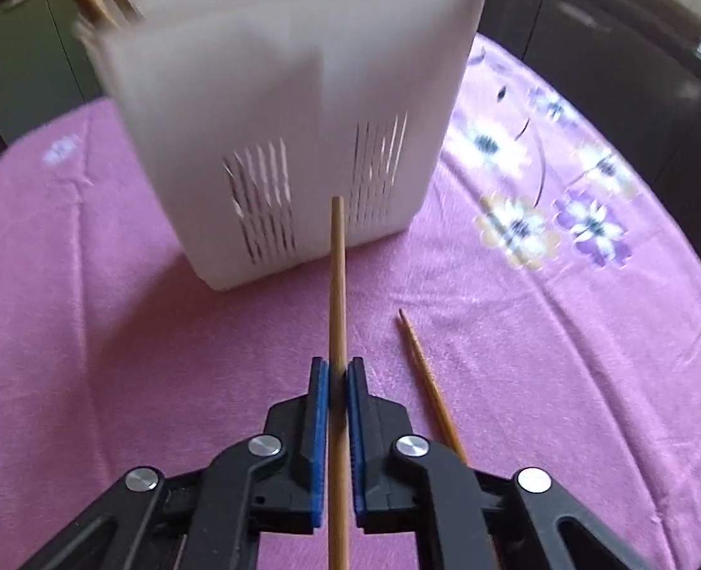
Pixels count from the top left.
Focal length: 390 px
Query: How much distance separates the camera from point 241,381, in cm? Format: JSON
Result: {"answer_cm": 18.7}
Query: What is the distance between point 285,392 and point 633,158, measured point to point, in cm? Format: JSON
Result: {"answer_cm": 85.1}
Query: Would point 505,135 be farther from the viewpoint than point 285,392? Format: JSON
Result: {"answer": true}
